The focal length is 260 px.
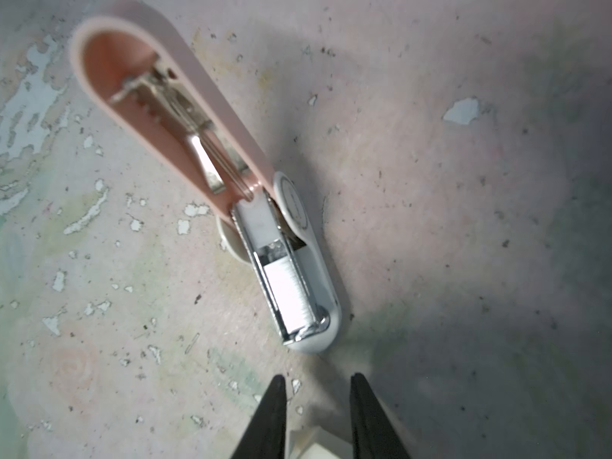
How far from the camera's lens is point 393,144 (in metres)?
0.104

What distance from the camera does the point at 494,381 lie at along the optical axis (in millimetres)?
89

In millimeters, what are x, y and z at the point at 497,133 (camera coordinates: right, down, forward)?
(70, -33, 94)

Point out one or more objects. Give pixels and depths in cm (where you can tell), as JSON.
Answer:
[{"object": "cream-white tray", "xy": [316, 443]}, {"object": "stapler", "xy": [290, 278], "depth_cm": 9.6}]

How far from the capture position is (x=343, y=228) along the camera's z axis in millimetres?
108

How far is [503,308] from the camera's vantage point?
0.294 feet

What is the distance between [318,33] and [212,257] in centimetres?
10.7

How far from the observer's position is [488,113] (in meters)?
0.095

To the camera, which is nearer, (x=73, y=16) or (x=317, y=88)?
(x=317, y=88)

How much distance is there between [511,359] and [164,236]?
15.8cm

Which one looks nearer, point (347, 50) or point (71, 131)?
point (347, 50)

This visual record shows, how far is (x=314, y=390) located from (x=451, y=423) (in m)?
0.053

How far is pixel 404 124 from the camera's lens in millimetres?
104

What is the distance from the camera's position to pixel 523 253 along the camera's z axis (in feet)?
0.291

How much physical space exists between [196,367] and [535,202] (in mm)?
157

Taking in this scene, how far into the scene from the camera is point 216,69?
0.431 ft

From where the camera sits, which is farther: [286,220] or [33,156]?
[33,156]

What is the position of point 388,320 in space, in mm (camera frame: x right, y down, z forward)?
(33, 34, 101)
